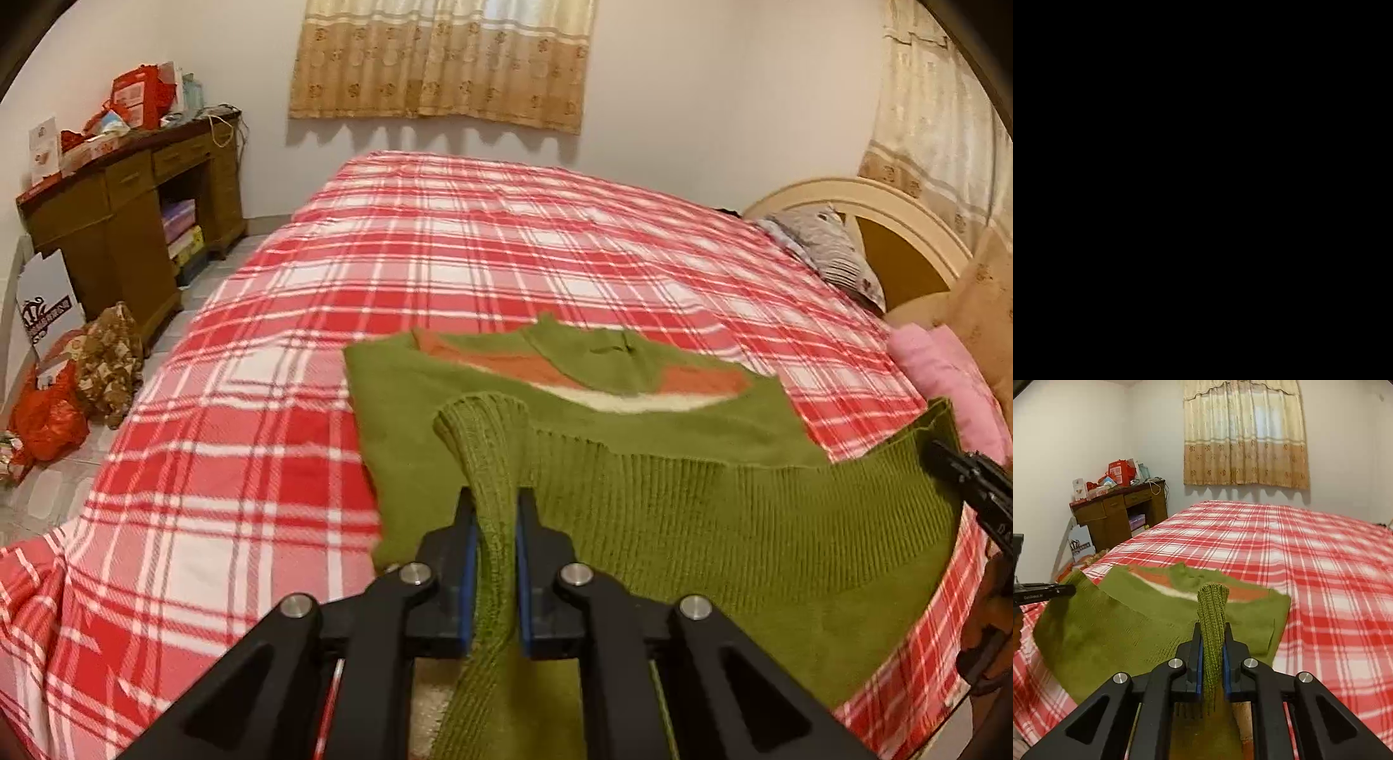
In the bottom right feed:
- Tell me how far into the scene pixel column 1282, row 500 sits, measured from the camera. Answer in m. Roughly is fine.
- 1.87 meters
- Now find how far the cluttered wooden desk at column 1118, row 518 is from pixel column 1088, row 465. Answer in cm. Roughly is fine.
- 91 centimeters
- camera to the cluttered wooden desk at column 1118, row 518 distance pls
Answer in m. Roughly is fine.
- 1.61 meters
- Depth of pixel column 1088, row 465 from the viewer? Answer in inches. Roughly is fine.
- 61 inches
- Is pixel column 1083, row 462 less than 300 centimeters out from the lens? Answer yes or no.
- yes
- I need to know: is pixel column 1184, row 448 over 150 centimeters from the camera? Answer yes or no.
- yes
